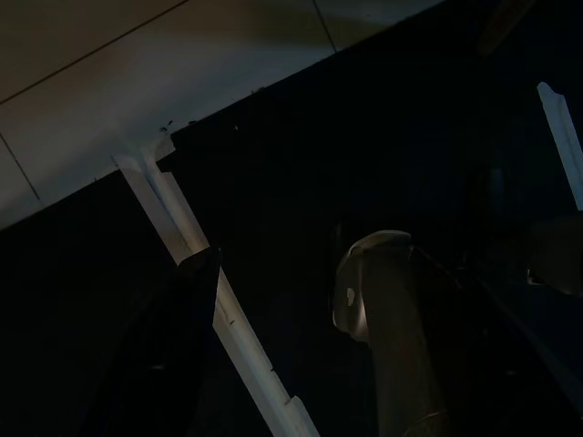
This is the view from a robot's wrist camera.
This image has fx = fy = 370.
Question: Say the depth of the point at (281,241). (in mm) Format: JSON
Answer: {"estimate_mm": 616}

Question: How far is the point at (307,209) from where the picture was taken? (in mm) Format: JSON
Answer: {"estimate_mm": 613}

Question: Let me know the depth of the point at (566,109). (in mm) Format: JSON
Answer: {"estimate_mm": 591}

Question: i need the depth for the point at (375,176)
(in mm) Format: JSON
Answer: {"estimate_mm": 609}

